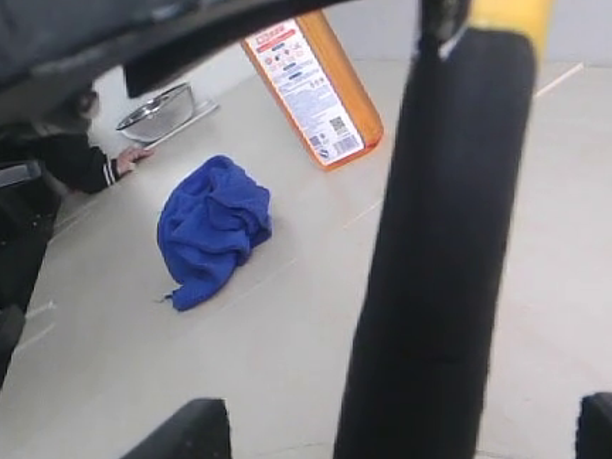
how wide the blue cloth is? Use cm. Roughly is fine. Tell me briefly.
Best guess: 14 centimetres.

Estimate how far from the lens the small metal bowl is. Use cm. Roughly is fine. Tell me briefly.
Roughly 181 centimetres from the viewpoint.

